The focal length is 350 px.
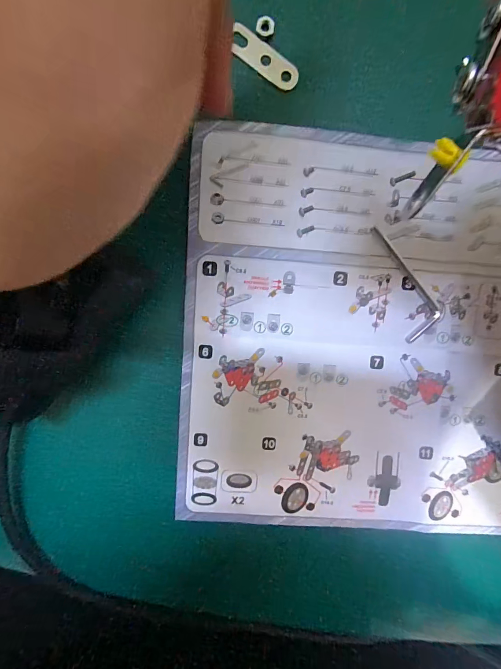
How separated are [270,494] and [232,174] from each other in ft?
0.455

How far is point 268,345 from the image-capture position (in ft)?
0.500

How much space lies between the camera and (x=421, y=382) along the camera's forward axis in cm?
15.6

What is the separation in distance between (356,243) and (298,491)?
113mm

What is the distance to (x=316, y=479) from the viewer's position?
15.9 cm

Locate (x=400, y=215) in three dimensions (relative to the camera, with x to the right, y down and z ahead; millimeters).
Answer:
(64, -50, 148)

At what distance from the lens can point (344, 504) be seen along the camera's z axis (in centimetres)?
16.0

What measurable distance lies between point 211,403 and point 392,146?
0.131 m

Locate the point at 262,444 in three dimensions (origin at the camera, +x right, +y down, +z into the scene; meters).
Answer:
(0.005, 0.049, 0.156)

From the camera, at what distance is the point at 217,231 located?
0.143 metres

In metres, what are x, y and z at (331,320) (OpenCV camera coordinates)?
(0.035, -0.006, 0.152)

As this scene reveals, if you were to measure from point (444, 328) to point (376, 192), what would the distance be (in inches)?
2.59

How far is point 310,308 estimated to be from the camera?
0.152 metres

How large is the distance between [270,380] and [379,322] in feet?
0.178

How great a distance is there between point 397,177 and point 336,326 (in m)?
0.067

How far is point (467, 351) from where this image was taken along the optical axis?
6.10 inches

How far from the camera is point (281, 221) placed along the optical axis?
145 millimetres

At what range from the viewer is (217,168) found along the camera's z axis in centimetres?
13.7
